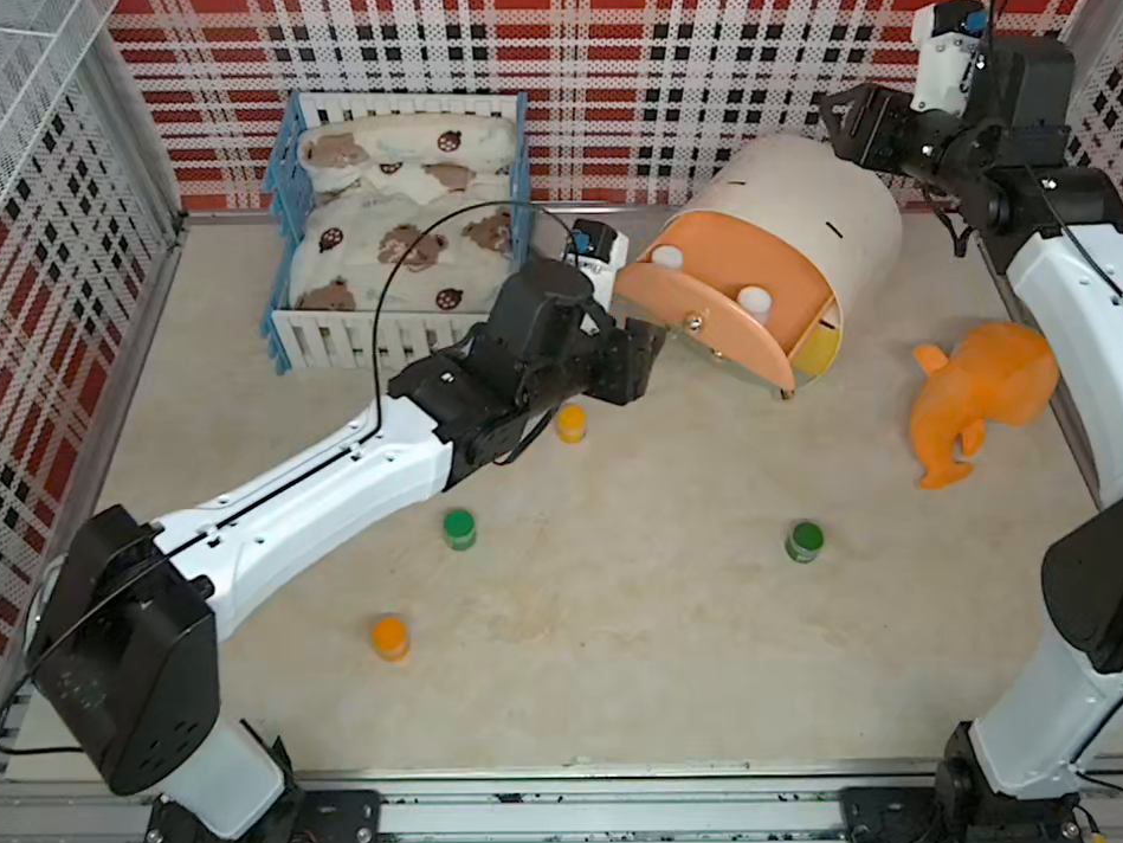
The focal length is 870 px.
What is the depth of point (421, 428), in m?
0.560
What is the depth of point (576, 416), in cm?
100.8
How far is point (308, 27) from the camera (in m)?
1.068
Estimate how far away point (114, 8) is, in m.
0.924
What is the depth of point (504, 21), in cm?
105.7
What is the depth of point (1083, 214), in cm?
56.3
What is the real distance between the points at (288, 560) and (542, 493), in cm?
50.9
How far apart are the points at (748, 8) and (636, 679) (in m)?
0.763
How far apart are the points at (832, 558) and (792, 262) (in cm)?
31.7
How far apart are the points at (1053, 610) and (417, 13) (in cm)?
87.9
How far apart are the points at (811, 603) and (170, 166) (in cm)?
101.9
